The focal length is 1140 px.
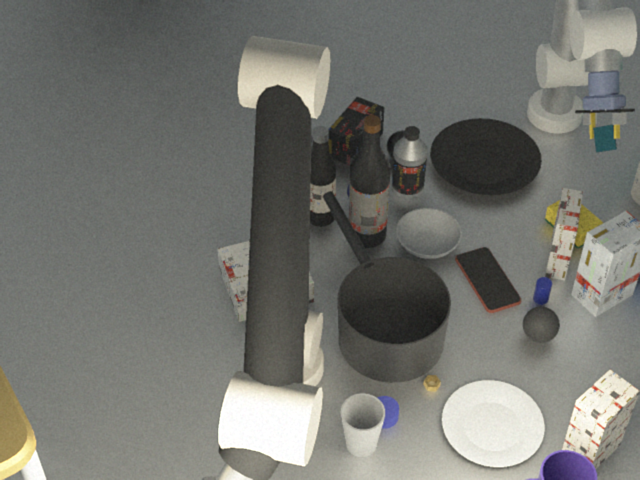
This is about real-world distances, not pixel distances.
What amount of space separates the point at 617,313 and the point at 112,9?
4.644 ft

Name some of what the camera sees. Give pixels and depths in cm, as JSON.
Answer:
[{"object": "pot", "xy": [389, 312], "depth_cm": 212.2}, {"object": "bottle", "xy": [321, 178], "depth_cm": 217.2}]

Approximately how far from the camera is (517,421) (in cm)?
196.1

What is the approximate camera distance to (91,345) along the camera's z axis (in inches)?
81.76

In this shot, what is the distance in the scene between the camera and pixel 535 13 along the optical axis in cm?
274.0

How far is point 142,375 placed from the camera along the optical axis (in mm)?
2032

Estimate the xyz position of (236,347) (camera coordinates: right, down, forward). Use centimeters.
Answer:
(-15.2, 19.6, 207.3)

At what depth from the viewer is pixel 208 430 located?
1955 mm

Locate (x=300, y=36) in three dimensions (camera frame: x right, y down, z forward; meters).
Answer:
(-0.046, -0.481, 2.682)

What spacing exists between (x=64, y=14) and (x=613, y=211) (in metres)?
1.38

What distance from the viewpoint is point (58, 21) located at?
2722 millimetres

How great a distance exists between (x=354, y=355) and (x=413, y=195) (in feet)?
1.46

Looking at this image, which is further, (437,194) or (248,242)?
(437,194)

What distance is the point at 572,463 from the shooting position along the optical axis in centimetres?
182.0

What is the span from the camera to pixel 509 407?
198.0 centimetres

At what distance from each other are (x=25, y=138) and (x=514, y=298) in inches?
43.24

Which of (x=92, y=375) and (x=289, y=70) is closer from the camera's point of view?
(x=289, y=70)

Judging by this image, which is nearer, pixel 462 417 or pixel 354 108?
pixel 462 417
